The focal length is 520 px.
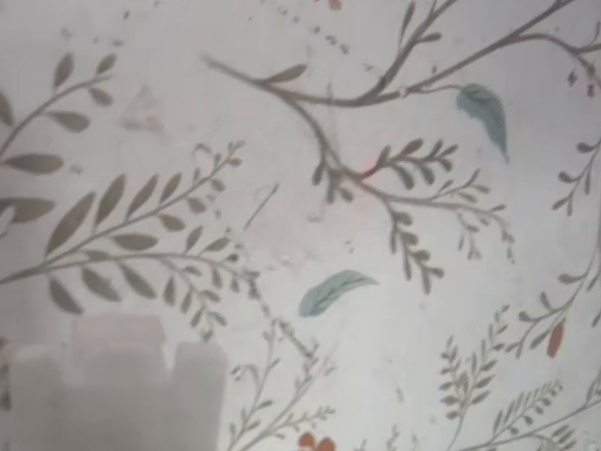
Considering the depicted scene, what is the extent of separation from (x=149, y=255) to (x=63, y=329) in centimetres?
2.1

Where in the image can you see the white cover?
(115, 442)

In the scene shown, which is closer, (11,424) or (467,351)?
(11,424)

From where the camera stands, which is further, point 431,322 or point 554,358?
point 554,358

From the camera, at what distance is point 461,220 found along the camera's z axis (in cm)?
16.3

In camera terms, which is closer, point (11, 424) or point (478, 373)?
point (11, 424)

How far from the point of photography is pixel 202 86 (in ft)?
0.338

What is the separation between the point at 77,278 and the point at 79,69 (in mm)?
35

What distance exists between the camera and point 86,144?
8.7 centimetres

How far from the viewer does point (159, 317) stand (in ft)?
0.328

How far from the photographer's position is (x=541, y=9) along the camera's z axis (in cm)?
17.6

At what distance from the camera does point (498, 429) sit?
7.31 inches

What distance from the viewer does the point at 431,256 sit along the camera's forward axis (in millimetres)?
156

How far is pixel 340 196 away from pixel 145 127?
2.07 inches

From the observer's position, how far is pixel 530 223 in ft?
0.605

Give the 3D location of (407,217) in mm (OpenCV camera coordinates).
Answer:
(24, -2, 148)

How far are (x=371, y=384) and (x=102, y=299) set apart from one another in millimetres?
79

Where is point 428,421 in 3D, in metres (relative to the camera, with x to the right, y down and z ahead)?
(0.032, 0.052, 0.162)
